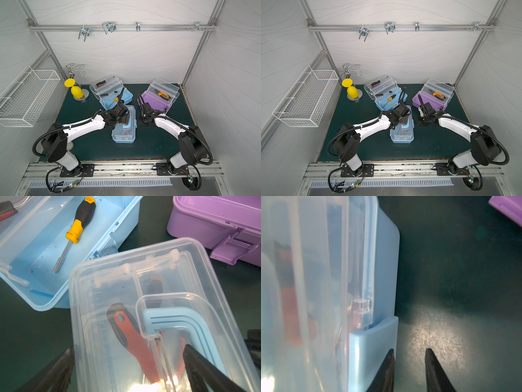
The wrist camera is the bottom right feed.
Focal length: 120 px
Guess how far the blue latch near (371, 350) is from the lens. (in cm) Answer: Around 9.0 centimeters
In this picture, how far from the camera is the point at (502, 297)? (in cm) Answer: Around 11.6 centimeters
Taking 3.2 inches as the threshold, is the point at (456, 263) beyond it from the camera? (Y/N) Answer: Y
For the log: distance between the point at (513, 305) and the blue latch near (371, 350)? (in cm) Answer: Around 15.0 centimeters
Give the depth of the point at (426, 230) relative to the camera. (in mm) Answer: Around 143 millimeters
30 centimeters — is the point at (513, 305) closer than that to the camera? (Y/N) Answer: Y
